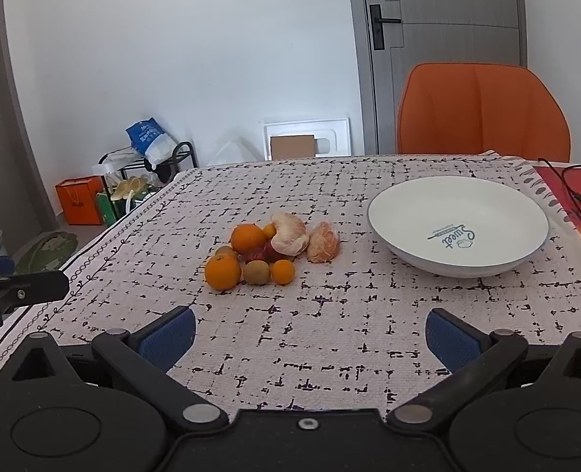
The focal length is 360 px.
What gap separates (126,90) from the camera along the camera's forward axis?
199.0 cm

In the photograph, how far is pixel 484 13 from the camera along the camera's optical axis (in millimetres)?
1325

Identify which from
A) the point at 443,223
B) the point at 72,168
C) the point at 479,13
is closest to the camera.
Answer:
the point at 443,223

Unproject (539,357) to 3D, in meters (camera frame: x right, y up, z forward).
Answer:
(0.064, -0.032, 0.073)

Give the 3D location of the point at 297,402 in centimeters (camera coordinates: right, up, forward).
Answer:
(0.4, -12.0, 24.1)

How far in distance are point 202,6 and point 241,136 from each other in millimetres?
798

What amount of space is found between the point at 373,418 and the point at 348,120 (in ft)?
6.164

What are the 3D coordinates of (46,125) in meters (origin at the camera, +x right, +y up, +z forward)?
(-1.926, 0.840, 2.261)

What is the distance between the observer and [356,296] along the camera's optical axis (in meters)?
0.332

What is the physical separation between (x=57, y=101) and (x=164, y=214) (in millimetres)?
2381

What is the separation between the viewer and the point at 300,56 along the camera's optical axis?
66.50 inches

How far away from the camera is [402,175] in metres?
0.544

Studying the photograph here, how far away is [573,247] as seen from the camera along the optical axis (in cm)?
31.6

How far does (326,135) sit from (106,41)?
60.70 inches

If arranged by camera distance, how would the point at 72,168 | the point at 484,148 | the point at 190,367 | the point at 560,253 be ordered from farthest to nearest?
the point at 72,168
the point at 484,148
the point at 560,253
the point at 190,367

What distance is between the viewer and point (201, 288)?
380mm

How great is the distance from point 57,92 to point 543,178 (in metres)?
2.834

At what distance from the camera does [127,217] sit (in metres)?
0.575

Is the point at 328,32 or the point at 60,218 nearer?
the point at 328,32

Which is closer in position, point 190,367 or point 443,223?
point 190,367

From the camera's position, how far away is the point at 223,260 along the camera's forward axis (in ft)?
1.199

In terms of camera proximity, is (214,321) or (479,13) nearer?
(214,321)

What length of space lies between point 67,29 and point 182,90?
1070 mm
